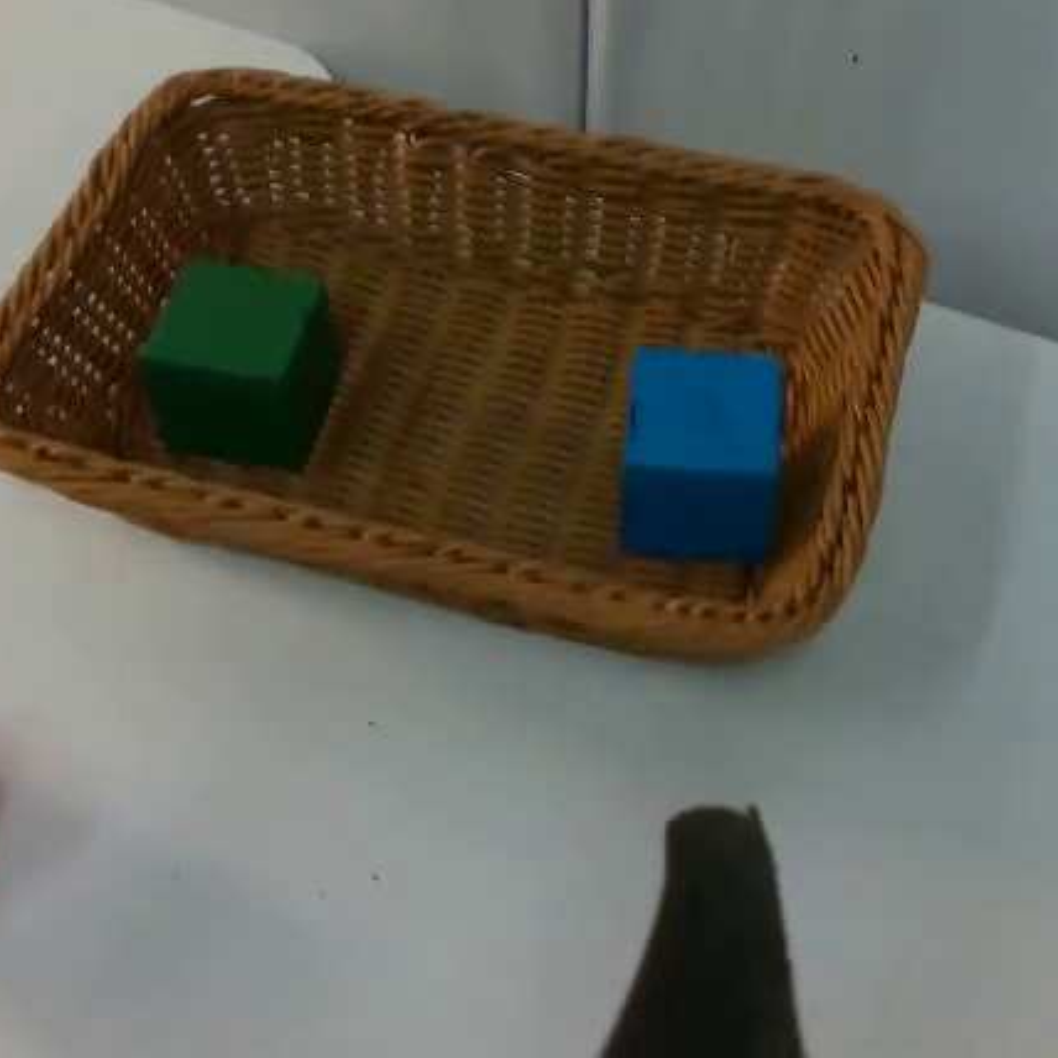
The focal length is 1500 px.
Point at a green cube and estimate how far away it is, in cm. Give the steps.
Pixel: (238, 359)
Edges: (142, 348), (335, 380)
Span in the image = √((335 − 142)² + (380 − 348)²) = 196 px
True span ≈ 6.9 cm
Depth = focal length × true span / span in the image = 1500 × 6.9 / 196 = 52.8 cm
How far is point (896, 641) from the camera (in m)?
0.507
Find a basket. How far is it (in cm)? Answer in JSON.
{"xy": [498, 255], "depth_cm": 57.8}
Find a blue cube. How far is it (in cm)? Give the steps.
Pixel: (700, 458)
Edges: (693, 560), (711, 353)
Span in the image = √((711 − 693)² + (560 − 353)²) = 208 px
True span ≈ 6.9 cm
Depth = focal length × true span / span in the image = 1500 × 6.9 / 208 = 49.8 cm
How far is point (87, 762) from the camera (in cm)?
48.0
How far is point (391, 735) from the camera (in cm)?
48.6
